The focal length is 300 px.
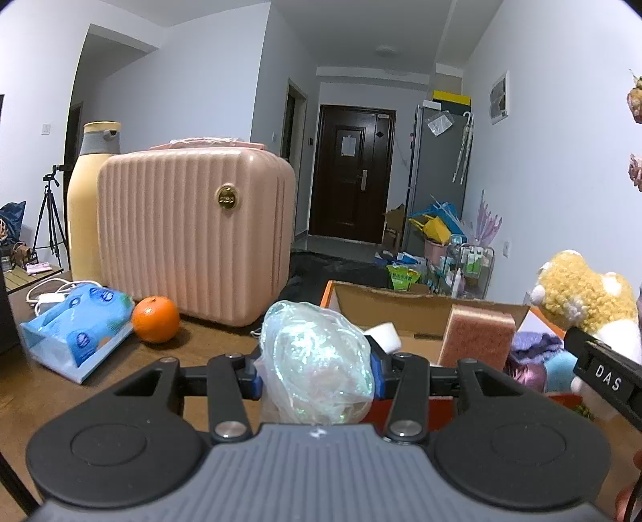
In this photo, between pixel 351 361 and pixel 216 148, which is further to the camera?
pixel 216 148

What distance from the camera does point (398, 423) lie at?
62mm

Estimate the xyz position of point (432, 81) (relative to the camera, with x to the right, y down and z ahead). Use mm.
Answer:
(1484, -2448, 3188)

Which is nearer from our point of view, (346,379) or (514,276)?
(346,379)

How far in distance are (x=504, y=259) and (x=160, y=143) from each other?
10.523ft

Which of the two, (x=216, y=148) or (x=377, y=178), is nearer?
(x=216, y=148)

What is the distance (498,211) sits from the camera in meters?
1.725

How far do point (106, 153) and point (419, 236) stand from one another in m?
2.692

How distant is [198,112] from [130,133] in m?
0.993

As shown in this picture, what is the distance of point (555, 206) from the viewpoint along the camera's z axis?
100.3 cm

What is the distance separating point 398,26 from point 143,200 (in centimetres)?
329.3

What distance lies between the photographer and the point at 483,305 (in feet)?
1.295

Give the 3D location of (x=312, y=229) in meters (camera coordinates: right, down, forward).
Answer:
(-0.116, -0.625, 4.893)

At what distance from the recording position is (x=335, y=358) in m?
0.113

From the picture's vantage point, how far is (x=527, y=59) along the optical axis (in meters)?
1.091

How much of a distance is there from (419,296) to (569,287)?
251 mm

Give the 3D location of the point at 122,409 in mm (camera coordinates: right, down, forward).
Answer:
(-49, 35, 57)

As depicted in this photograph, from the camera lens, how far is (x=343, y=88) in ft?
13.440

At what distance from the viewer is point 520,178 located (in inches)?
54.20

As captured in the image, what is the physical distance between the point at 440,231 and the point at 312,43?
9.404 feet

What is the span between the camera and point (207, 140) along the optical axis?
1.332 ft

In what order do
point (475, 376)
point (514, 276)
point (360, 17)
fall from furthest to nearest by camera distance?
point (360, 17)
point (514, 276)
point (475, 376)

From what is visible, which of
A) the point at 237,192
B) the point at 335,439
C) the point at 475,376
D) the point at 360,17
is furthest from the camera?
the point at 360,17
